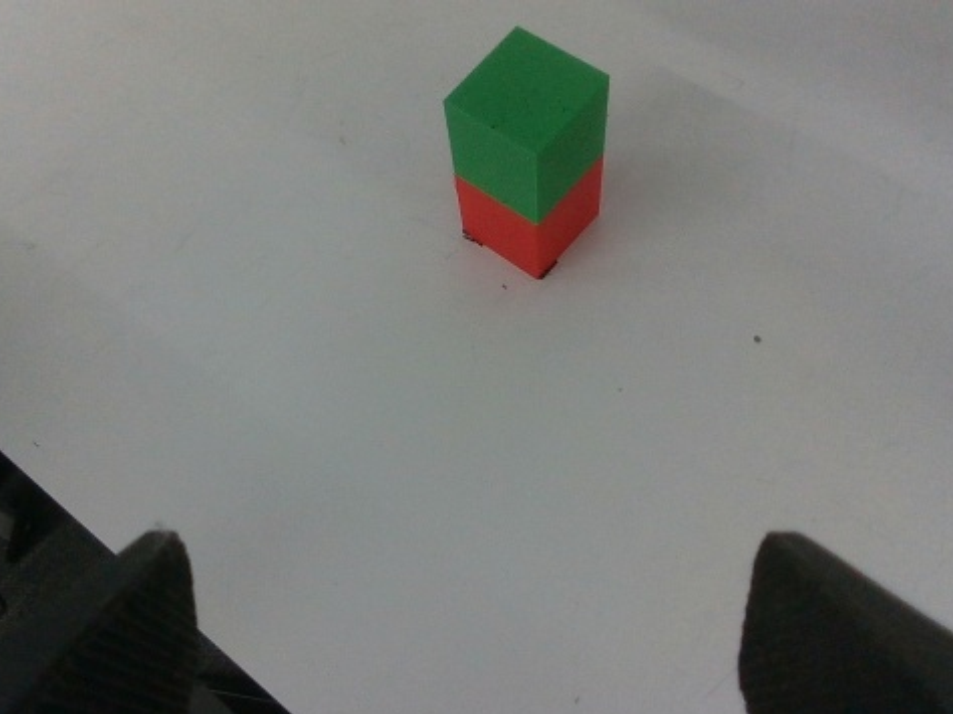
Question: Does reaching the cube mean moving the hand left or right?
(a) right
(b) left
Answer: a

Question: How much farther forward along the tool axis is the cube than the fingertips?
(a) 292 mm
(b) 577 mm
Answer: a

